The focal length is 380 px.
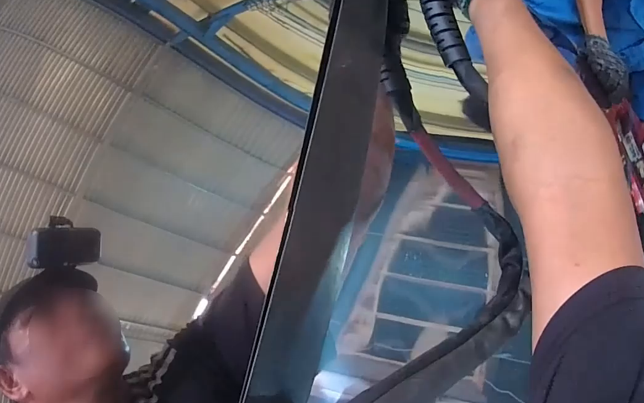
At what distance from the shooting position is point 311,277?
0.905 ft

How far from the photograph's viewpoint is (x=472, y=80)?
358 mm

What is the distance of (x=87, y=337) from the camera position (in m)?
0.355

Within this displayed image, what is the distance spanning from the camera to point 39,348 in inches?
12.07

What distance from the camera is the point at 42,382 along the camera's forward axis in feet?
0.995

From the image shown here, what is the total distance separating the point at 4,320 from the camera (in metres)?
0.291

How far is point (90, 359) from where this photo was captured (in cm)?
34.1

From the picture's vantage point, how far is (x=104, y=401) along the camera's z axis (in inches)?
13.93
